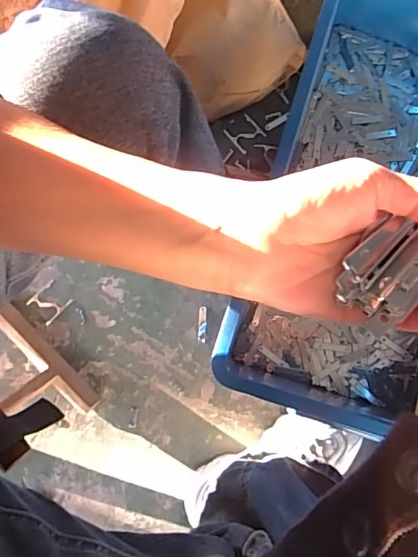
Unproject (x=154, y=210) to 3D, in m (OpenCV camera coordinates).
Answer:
(-0.024, -0.030, 0.212)

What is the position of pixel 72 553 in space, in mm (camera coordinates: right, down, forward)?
(-86, 173, 319)

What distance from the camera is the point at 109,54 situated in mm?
267

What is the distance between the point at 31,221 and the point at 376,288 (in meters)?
0.164

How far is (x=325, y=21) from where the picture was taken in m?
0.576

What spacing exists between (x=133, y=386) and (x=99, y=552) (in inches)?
16.04

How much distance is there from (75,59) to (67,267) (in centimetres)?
51.6

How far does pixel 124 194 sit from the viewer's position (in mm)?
214

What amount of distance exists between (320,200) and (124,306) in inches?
22.48

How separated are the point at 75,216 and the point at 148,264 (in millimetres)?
39

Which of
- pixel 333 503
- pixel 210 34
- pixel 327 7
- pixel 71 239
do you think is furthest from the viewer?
pixel 210 34

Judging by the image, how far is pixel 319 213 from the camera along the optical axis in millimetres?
202

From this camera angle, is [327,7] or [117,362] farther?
[117,362]

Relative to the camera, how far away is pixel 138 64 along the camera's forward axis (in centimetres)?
27.6

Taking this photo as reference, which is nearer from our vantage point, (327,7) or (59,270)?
(327,7)

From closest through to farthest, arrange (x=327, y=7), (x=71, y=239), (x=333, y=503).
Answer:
(x=333, y=503)
(x=71, y=239)
(x=327, y=7)

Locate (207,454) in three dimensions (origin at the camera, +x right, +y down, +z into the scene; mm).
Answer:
(-2, 250, 703)

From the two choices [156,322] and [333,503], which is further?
[156,322]

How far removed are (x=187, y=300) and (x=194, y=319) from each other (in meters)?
0.031

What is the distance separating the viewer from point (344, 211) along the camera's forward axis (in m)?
0.205

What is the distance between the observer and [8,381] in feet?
2.391

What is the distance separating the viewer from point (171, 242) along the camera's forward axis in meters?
0.212

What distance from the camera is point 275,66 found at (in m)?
0.731
